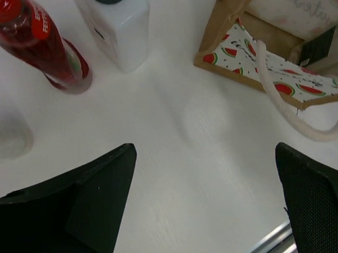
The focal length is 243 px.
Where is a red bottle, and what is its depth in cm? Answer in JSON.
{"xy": [43, 43], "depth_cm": 21.4}
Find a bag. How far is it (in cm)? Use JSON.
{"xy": [291, 43], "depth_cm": 44.9}
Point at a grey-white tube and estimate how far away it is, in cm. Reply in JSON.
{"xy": [12, 132], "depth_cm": 33.3}
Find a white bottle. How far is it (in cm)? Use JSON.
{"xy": [115, 22], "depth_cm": 22.2}
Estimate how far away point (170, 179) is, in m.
0.379
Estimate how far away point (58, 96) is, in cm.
35.0
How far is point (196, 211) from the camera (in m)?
0.385
